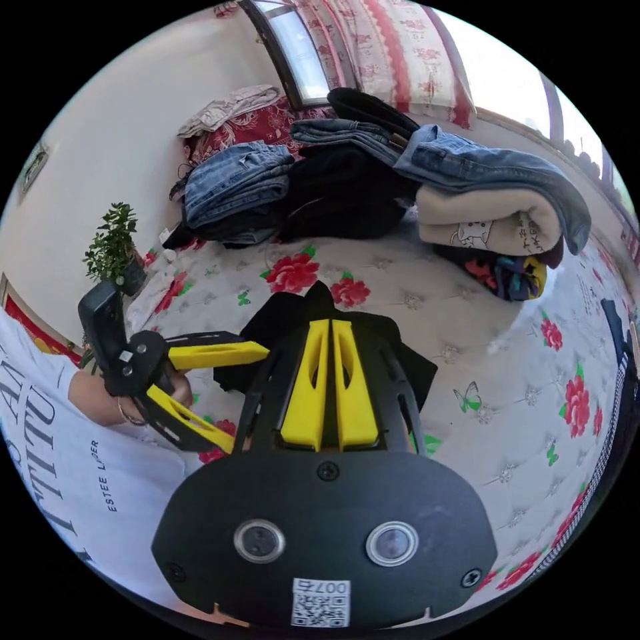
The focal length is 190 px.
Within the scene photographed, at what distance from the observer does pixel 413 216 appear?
0.520 metres

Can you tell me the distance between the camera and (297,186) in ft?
1.452

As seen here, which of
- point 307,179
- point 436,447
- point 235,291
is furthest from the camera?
point 235,291

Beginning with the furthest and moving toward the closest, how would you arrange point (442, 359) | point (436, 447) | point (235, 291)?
1. point (235, 291)
2. point (442, 359)
3. point (436, 447)

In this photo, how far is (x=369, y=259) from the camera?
0.459 m

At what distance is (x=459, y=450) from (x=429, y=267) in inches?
15.67

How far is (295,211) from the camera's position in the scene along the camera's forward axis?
52.2 centimetres

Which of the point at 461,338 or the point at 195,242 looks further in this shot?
the point at 195,242

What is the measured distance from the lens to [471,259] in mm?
335

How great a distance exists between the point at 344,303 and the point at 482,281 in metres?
0.338

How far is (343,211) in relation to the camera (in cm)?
45.2

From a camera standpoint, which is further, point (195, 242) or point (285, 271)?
point (195, 242)

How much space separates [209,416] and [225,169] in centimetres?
71.7

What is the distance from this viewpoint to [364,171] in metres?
0.334

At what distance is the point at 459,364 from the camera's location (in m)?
0.282

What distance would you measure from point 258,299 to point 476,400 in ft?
1.749

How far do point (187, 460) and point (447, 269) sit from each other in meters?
0.767

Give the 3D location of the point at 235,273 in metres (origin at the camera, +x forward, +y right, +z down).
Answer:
(0.571, -0.279, -0.172)

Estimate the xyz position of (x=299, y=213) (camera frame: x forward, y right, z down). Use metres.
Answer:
(0.512, -0.060, -0.342)

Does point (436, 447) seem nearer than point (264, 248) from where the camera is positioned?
Yes

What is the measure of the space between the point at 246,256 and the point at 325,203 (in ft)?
1.079

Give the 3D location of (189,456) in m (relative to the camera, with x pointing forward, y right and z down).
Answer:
(0.301, -0.293, 0.294)

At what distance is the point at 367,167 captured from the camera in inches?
12.74
